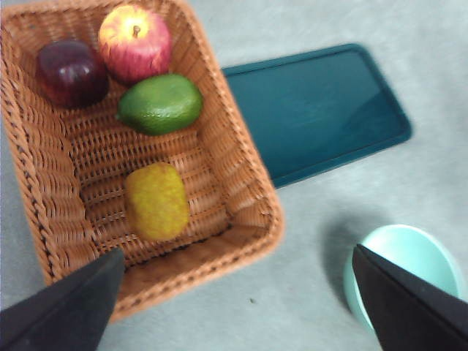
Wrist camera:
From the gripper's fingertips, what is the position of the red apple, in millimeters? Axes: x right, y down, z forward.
(-99, -163, 191)

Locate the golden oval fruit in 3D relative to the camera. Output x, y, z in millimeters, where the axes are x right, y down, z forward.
(-71, 22, 286)

